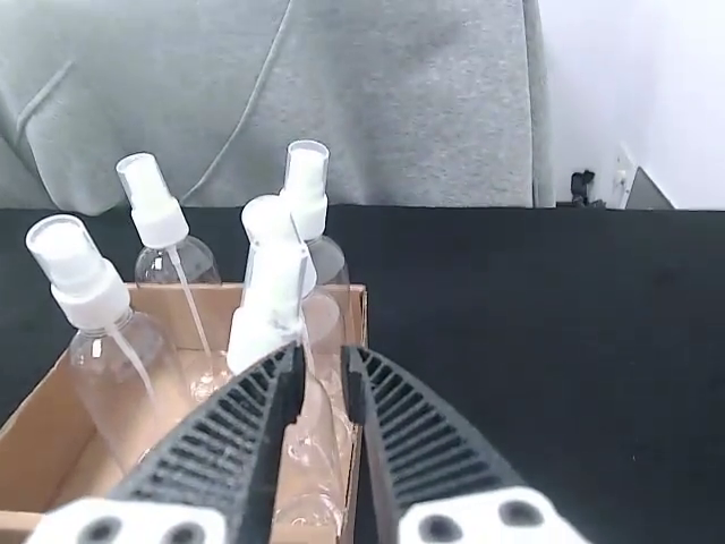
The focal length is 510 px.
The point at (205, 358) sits 31.3cm from the camera.
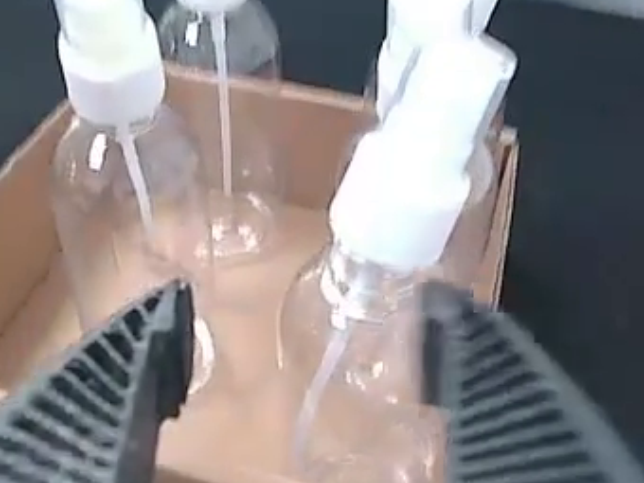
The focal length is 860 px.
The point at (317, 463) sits 24.8cm from the camera.
